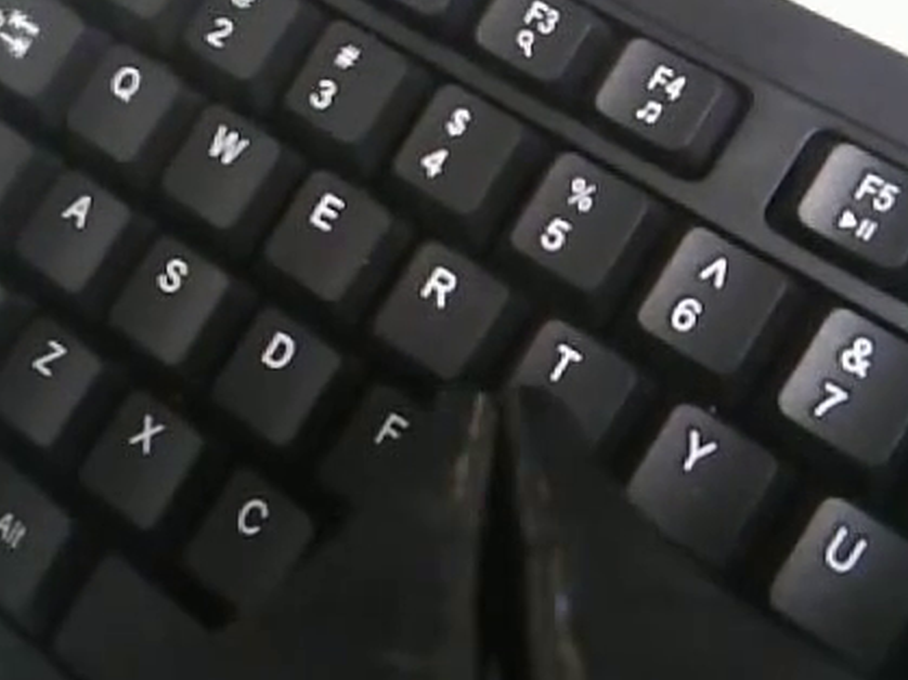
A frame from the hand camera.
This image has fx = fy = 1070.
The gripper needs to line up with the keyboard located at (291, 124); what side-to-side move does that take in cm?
2.8 to the left
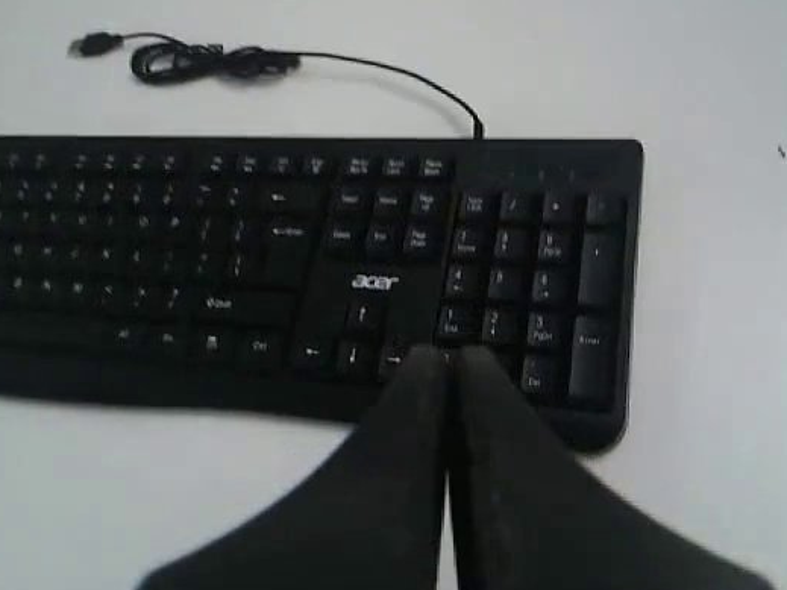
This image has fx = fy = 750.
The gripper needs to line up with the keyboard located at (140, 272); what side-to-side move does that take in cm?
14.8 to the left
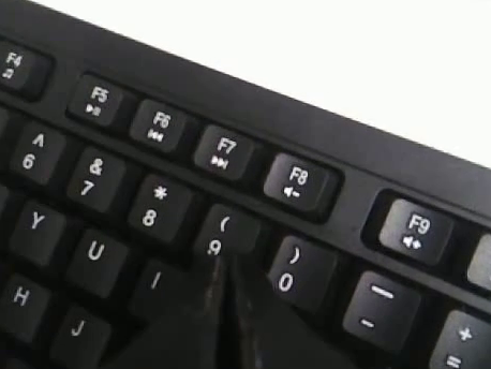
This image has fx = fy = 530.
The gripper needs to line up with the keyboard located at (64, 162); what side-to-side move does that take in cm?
4.3 to the left
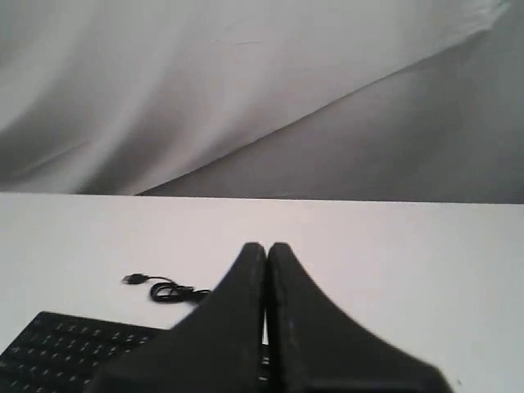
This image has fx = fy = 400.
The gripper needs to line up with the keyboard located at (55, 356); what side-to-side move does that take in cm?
23.3 to the left
